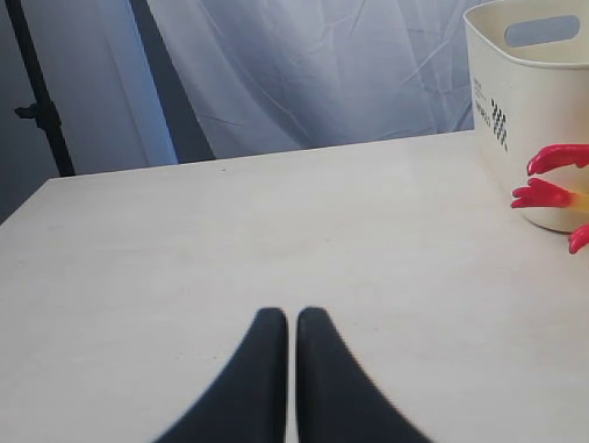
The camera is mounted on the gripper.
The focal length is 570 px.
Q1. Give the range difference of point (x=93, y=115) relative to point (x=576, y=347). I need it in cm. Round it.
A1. 72 centimeters.

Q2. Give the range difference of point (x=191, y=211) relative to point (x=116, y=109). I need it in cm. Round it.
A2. -50 centimeters.

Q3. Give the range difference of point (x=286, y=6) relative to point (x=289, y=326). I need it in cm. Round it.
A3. 68 centimeters.

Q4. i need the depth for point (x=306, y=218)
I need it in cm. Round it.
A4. 55 centimeters.

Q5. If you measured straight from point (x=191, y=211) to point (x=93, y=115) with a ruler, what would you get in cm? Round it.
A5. 59 centimeters.

